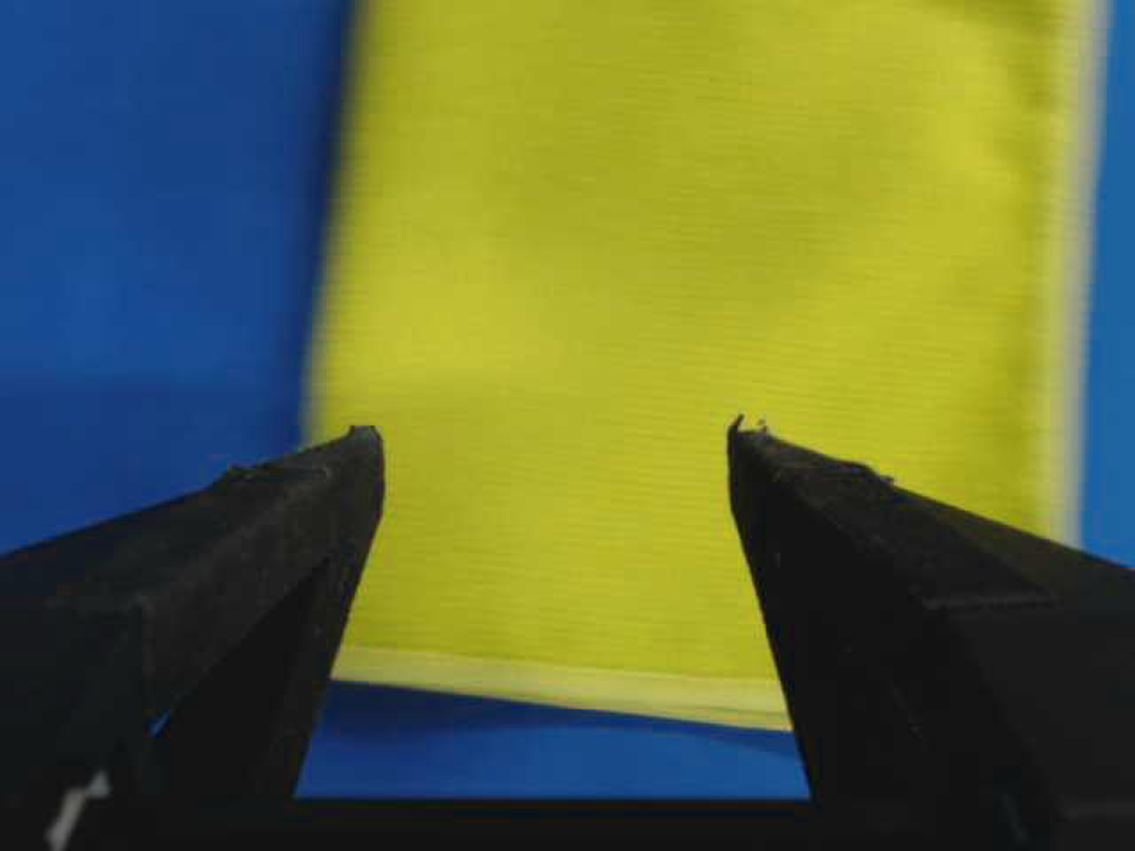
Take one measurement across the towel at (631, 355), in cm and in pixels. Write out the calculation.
Actual size ≈ 15.5 cm
Edges: (313, 346), (1077, 369)
Size in pixels = √((1077 - 313)² + (369 - 346)²) = 764 px
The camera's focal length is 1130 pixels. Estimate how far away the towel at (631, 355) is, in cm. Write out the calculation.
Depth = focal length × actual size / size in pixels = 1130 × 15.5 / 764 = 22.9 cm
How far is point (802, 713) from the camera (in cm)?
13.4
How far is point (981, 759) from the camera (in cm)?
8.9
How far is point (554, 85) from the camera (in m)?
0.235
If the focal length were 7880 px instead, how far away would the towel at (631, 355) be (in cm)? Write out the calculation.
Depth = focal length × actual size / size in pixels = 7880 × 15.5 / 764 = 159.9 cm
